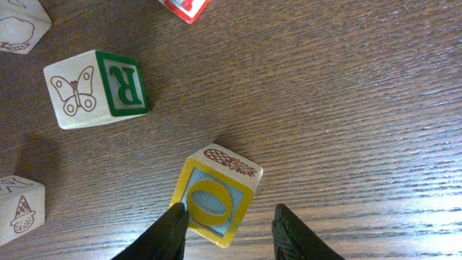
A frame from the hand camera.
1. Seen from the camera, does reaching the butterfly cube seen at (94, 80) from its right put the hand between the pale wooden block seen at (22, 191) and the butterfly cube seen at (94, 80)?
no
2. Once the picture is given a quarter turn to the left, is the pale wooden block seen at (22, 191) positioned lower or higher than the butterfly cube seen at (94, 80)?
lower
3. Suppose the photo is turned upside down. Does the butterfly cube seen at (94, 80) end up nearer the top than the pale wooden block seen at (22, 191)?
no
